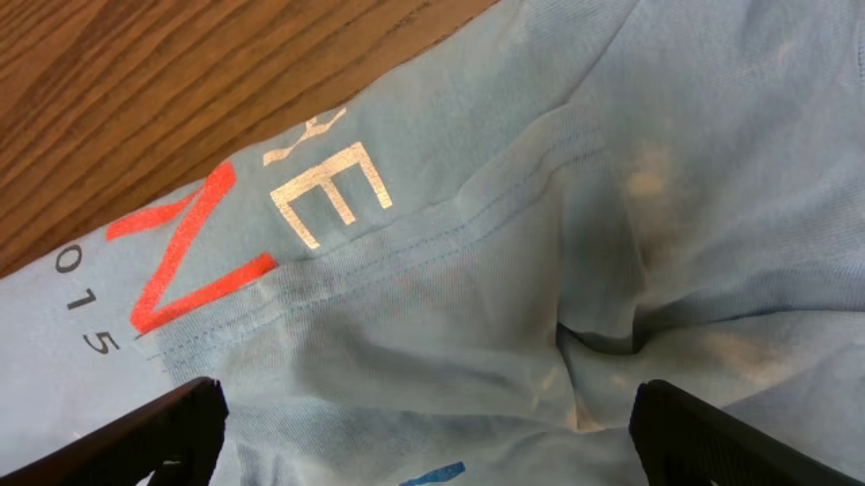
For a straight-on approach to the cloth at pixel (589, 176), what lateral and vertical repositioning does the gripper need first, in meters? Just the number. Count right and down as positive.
[+0.046, -0.036]
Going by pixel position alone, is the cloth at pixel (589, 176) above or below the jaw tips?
above
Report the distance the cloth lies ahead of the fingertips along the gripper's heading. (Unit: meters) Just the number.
0.051
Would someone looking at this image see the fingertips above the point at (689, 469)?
yes
